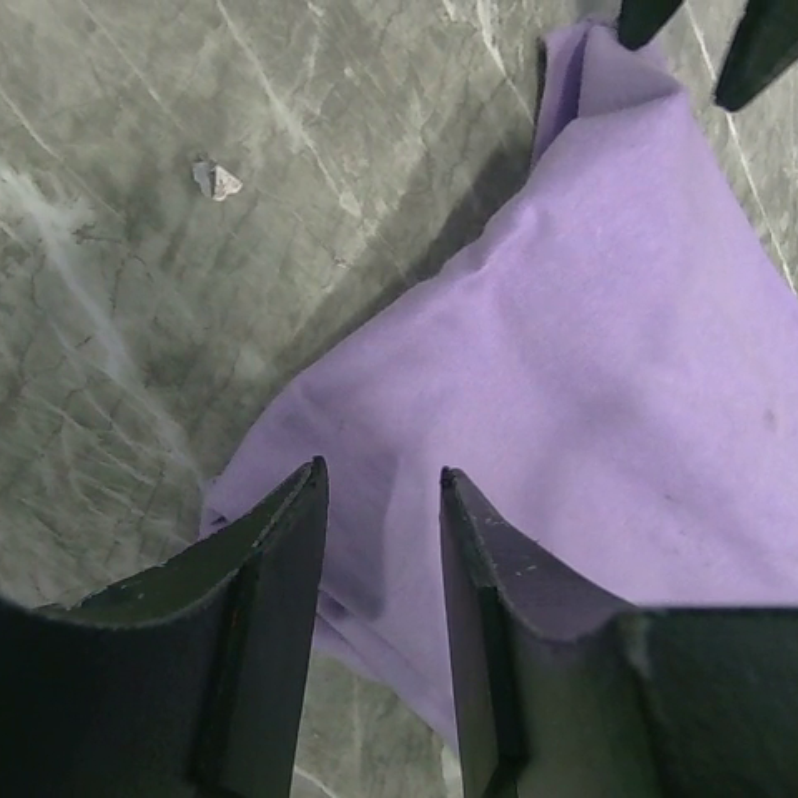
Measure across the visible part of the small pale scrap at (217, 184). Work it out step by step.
Real size ≈ 1.2 cm
Opposite edges: (192, 165), (232, 195)
Size in the image = sqrt((232 - 192)^2 + (195 - 165)^2) = 50 px
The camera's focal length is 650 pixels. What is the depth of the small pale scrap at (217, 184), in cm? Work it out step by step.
Depth = focal length * real size / size in the image = 650 * 1.2 / 50 = 15.6 cm
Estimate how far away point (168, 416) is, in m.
0.159
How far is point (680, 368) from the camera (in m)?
0.194
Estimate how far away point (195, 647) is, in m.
0.062
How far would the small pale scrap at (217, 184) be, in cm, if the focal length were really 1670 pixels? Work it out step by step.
Depth = focal length * real size / size in the image = 1670 * 1.2 / 50 = 40.1 cm
